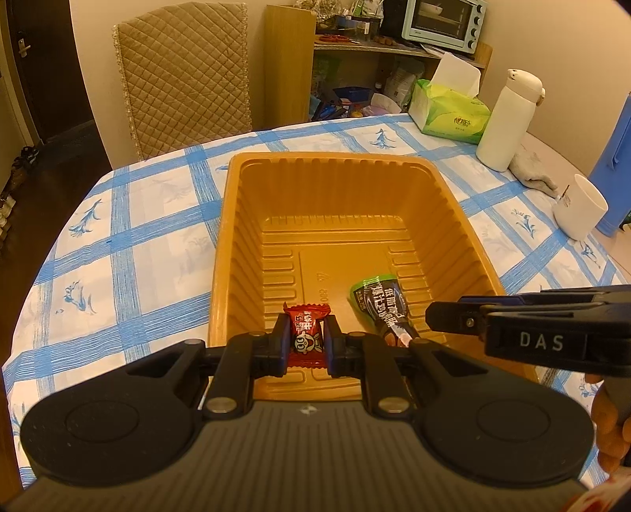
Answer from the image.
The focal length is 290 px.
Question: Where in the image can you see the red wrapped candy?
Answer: (306, 335)

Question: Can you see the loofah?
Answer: Nope.

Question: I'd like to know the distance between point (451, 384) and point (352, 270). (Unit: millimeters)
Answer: Approximately 212 millimeters.

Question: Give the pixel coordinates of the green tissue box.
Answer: (448, 112)

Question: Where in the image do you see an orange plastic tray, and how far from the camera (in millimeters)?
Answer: (237, 252), 212 millimeters

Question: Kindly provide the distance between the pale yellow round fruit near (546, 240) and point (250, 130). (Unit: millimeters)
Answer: No pale yellow round fruit visible.

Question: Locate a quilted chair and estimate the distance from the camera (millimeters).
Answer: (183, 75), 758 millimeters

